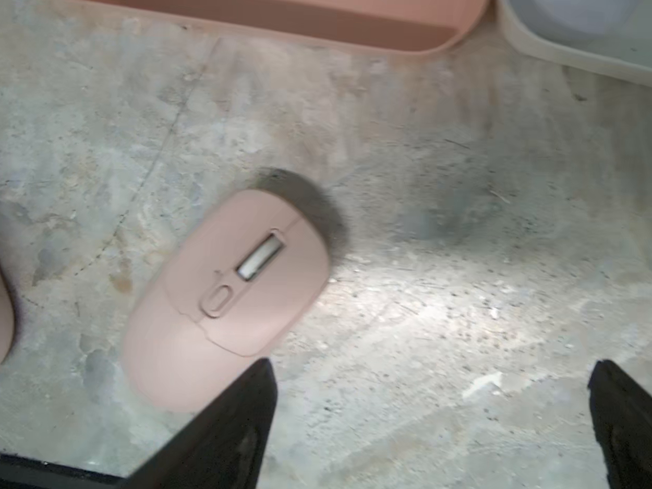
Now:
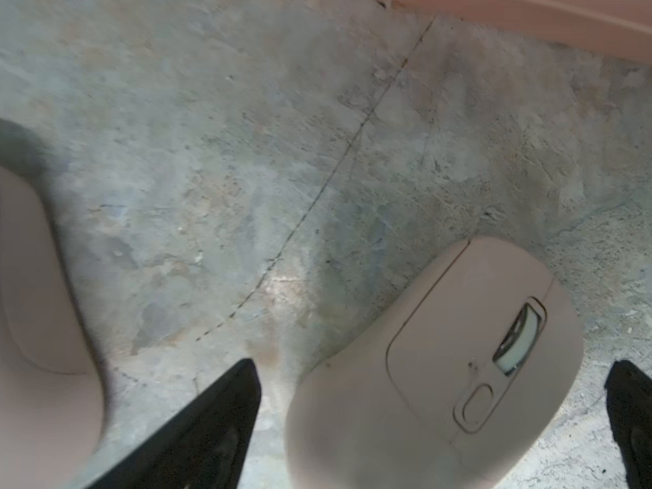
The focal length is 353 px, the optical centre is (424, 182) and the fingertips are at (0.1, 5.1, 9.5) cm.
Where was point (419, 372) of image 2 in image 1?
[181, 277]
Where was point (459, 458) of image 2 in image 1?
[206, 335]
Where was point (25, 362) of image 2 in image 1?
out of view
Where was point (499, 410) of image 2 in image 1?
[239, 304]
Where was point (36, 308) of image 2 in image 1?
out of view
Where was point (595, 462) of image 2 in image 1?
[379, 368]
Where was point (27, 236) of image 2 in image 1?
out of view
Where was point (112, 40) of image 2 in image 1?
[6, 67]
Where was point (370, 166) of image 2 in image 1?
[186, 145]
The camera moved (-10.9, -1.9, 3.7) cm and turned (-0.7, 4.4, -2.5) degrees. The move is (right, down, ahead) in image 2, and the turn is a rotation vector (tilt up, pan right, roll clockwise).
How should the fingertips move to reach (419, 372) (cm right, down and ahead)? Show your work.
In image 1: (181, 277)
Lens distortion: small
With the camera's turn undone = (181, 277) rotated by (0.7, -4.4, 2.5) degrees = (135, 266)
Parallax in x = 135 − 419 = -284 px
Pixels from centre = 135 − 424 = -289 px
Depth = (focal length × move right − pixels from centre × move ahead) / parallax = (353 × (-10.9) − (-289) × 3.7) / (-284) = (-3847.7 − (-1069.3)) / (-284) = -2778.4 / (-284) = 9.8 cm
Right of the camera ≈ -0.2 cm
Down from the camera ≈ 4.9 cm
From the fingertips = (right, down, depth) − fingertips = (-0.2, 4.9, 9.8) − (0.1, 5.1, 9.5) = (-0.3, -0.2, 0.3) cm
Between the fingers? yes
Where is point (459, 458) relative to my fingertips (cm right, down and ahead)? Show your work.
In image 1: (206, 335)
Lens distortion: small
With the camera's turn undone = (206, 335) rotated by (0.7, -4.4, 2.5) degrees = (161, 327)
Parallax in x = 161 − 459 = -298 px
Pixels from centre = 161 − 424 = -263 px
Depth = (focal length × move right − pixels from centre × move ahead) / parallax = (353 × (-10.9) − (-263) × 3.7) / (-298) = (-3847.7 − (-973.1)) / (-298) = -2874.6 / (-298) = 9.6 cm
Right of the camera ≈ 0.9 cm
Down from the camera ≈ 7.1 cm
From the fingertips = (right, down, depth) − fingertips = (0.9, 7.1, 9.6) − (0.1, 5.1, 9.5) = (0.8, 2.0, 0.1) cm
Between the fingers? no
